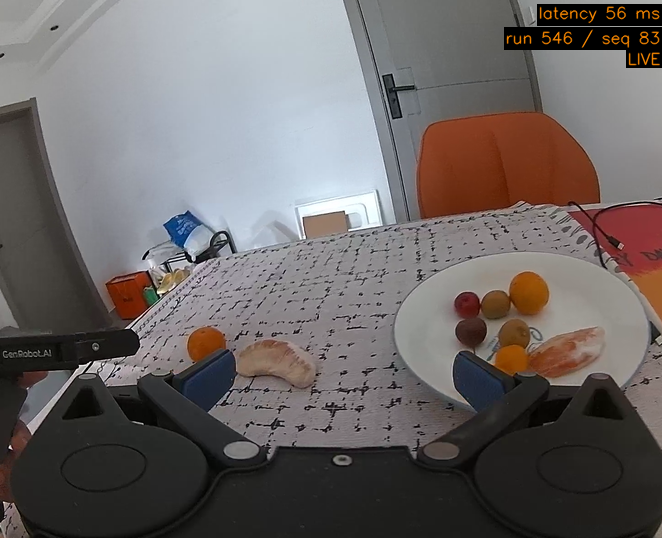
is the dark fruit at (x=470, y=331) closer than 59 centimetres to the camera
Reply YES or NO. YES
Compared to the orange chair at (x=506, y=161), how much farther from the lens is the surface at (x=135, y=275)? ~147.9 centimetres
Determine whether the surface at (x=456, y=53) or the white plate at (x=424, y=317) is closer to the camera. the white plate at (x=424, y=317)
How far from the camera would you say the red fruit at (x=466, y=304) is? ~28.2 centimetres
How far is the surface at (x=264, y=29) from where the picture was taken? ~148.1 centimetres
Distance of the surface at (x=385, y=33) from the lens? ~138.1 centimetres
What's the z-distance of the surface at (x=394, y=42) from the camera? ~139.3 centimetres
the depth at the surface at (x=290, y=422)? ~24.0 centimetres
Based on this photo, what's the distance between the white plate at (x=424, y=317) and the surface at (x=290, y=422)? ~14.1 centimetres
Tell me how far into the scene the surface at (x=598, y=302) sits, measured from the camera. ~22.3 centimetres
